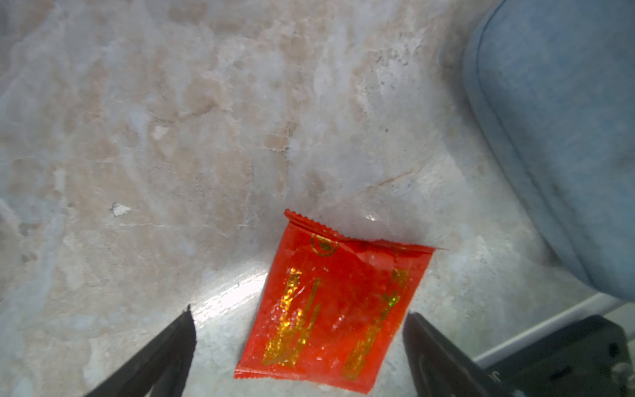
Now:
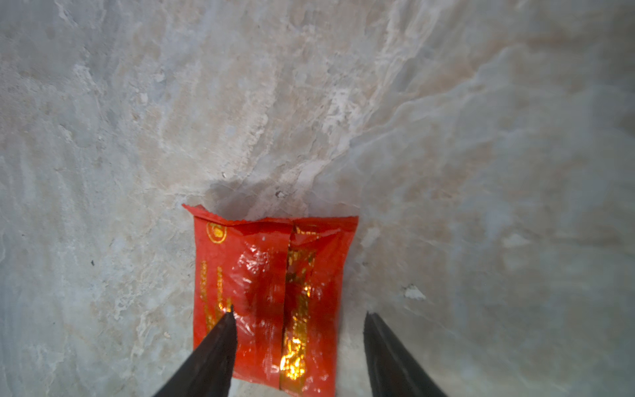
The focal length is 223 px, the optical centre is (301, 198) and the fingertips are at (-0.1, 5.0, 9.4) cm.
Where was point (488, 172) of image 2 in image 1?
[113, 84]
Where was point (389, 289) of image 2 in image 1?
[101, 217]
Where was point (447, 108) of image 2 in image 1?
[52, 40]
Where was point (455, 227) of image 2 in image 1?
[116, 139]
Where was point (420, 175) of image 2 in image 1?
[66, 106]
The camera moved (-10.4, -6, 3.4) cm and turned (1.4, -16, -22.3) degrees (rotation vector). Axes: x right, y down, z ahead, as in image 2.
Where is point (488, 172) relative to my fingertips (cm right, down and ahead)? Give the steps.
In image 1: (113, 84)
Lens distortion: small
With the camera's turn undone = (113, 84) rotated by (-1.4, 16, 22.3) degrees = (246, 64)
Disparity in x = 246 - 488 = -242 px
Pixels from centre = 246 - 301 = -55 px
Depth = (focal length × move right - pixels from centre × move ahead) / disparity = (223 × (-10.4) - (-55) × 3.4) / (-242) = (-2319.2 - (-187)) / (-242) = -2132.2 / (-242) = 8.8 cm
Right of the camera = (x - centre x) × depth / focal length = (488 - 301) × 8.8 / 223 = 7.4 cm
Down from the camera = (y - centre y) × depth / focal length = (172 - 198) × 8.8 / 223 = -1.0 cm
Offset = (right, down, depth) - fingertips = (7.4, -1.0, 8.8) - (-0.1, 5.0, 9.4) = (7.5, -6.0, -0.6) cm
Is that point where the fingertips would close? no
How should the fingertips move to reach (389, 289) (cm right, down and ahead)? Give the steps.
In image 1: (101, 217)
Lens distortion: small
With the camera's turn undone = (101, 217) rotated by (-1.4, 16, 22.3) degrees = (197, 165)
Disparity in x = 197 - 389 = -192 px
Pixels from centre = 197 - 301 = -104 px
Depth = (focal length × move right - pixels from centre × move ahead) / disparity = (223 × (-10.4) - (-104) × 3.4) / (-192) = (-2319.2 - (-353.6)) / (-192) = -1965.6 / (-192) = 10.2 cm
Right of the camera ≈ 4.1 cm
Down from the camera ≈ 4.0 cm
Offset = (right, down, depth) - fingertips = (4.1, 4.0, 10.2) - (-0.1, 5.0, 9.4) = (4.2, -1.0, 0.8) cm
Is that point where the fingertips would close? maybe
